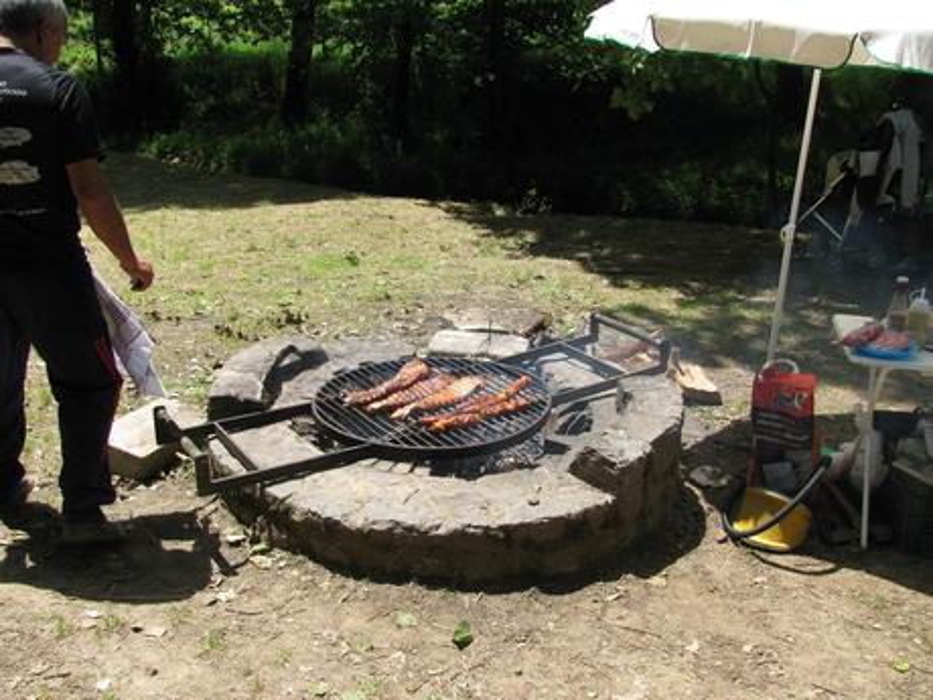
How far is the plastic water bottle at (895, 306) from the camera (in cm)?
428.5
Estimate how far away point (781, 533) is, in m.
4.254
